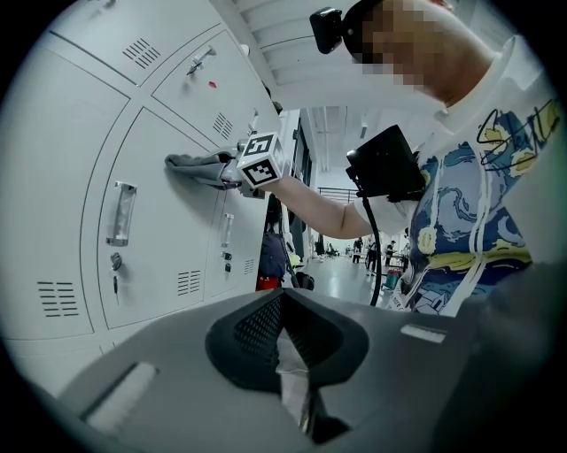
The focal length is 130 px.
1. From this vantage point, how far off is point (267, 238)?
The depth is 107.6 cm.
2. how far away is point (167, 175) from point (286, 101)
Roughly 167.6 cm in a straight line.
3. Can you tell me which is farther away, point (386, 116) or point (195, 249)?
Point (386, 116) is farther.
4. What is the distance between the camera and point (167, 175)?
21.8 cm, roughly.
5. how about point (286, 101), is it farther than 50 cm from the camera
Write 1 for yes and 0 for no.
1
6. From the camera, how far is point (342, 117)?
The camera is 360.2 cm from point (342, 117).
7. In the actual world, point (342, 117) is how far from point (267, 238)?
About 500.1 cm apart.
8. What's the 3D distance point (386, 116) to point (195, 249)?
It's about 556.8 cm.
